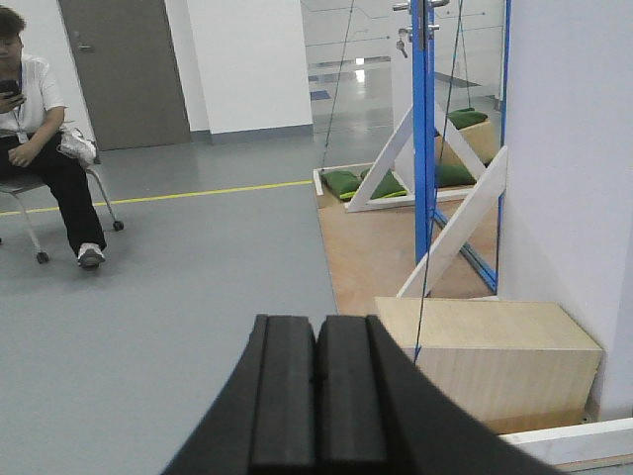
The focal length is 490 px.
Looking at this photo, what's the depth of the wooden box located at (494, 356) (cm)? Don't use digits.
One hundred eleven centimetres
please estimate depth for the blue door located at (424, 148)
(in cm) Don't use digits.
One hundred seventy-three centimetres
how far between the blue door located at (424, 148) and the wooden box located at (494, 356)
(in cm) Don't use digits.
Eighty-four centimetres
